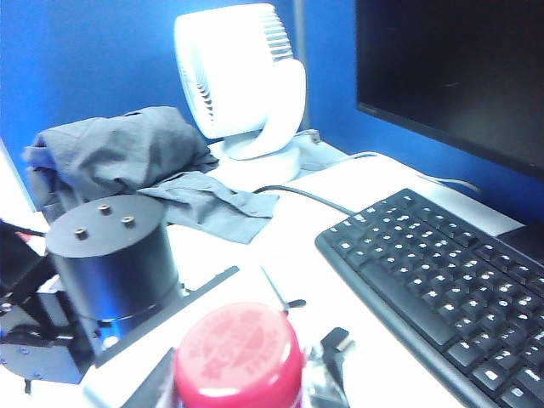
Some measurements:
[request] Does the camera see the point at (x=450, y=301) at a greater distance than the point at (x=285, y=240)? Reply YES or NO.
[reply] NO
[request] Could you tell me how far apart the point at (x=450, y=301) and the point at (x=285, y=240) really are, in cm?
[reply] 20.5
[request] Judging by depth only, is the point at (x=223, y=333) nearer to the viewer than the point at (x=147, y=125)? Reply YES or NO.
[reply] YES
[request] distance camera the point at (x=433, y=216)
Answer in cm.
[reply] 44.8
